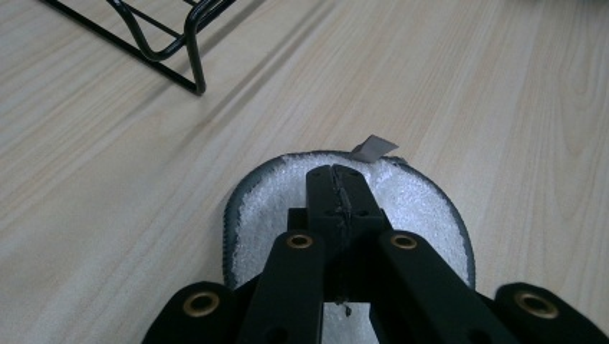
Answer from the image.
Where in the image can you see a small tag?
(x=374, y=148)
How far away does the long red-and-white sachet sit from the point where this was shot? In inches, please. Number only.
Not in view
